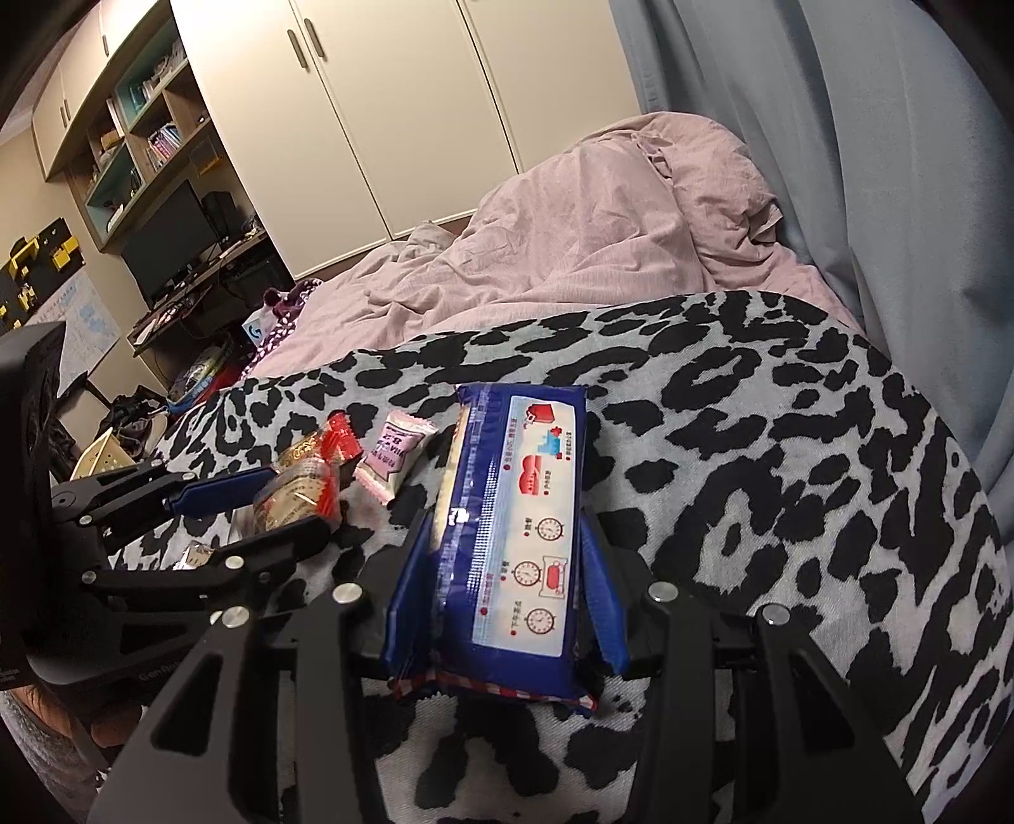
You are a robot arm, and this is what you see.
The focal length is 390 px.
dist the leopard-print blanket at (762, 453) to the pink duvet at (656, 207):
0.552m
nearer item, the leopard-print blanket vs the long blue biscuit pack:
the long blue biscuit pack
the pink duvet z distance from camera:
0.532m
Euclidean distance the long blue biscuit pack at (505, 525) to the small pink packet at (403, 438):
0.089m
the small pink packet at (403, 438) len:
0.043m
